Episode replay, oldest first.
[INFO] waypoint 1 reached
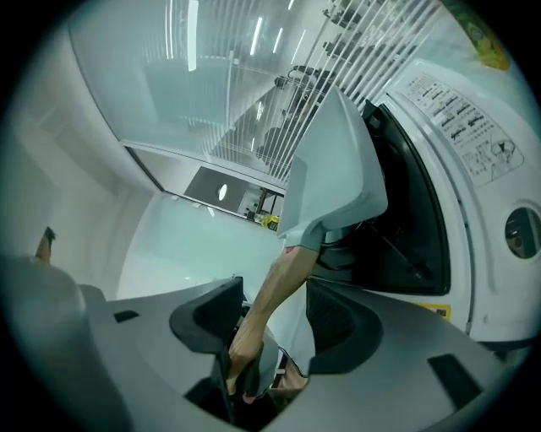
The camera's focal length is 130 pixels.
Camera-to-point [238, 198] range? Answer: 1.92 m
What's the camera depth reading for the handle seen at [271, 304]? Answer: 0.09 m
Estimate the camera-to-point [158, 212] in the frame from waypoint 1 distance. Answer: 1.38 m
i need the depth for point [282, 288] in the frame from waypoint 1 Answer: 0.09 m
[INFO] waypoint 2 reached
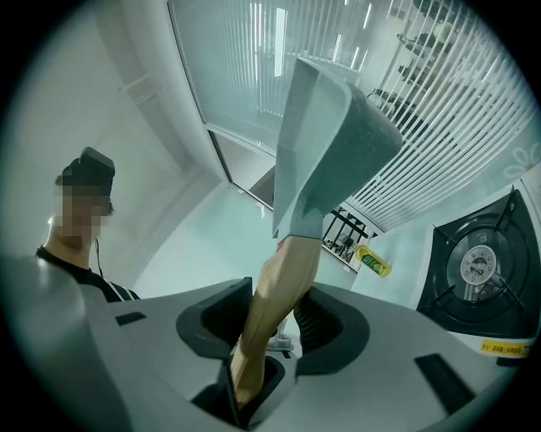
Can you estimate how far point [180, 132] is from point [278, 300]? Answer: 2.19 m
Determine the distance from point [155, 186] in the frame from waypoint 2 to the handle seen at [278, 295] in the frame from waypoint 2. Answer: 2.64 m
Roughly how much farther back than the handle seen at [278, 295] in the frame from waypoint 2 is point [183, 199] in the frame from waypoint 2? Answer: 1.87 m
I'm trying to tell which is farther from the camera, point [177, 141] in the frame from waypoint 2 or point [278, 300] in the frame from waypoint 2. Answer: point [177, 141] in the frame from waypoint 2
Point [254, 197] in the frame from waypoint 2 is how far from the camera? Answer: 1.74 m
